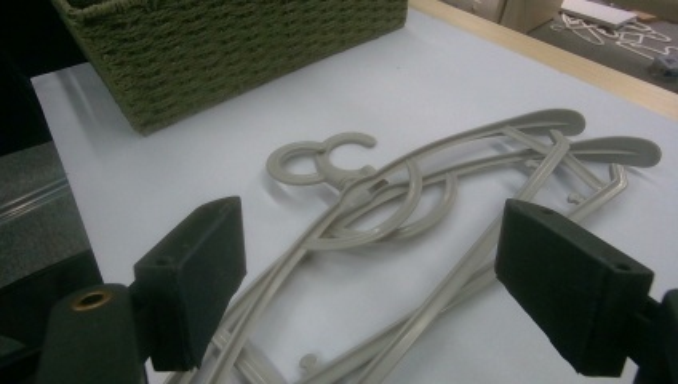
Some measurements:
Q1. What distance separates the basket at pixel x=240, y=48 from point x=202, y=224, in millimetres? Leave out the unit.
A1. 323

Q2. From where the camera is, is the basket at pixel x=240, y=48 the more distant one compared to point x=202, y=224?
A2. Yes

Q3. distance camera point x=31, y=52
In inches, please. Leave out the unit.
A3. 35.9

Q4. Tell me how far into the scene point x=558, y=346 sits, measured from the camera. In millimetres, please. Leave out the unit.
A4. 76

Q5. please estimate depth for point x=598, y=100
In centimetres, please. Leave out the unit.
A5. 36.9

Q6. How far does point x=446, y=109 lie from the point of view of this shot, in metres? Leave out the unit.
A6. 0.364

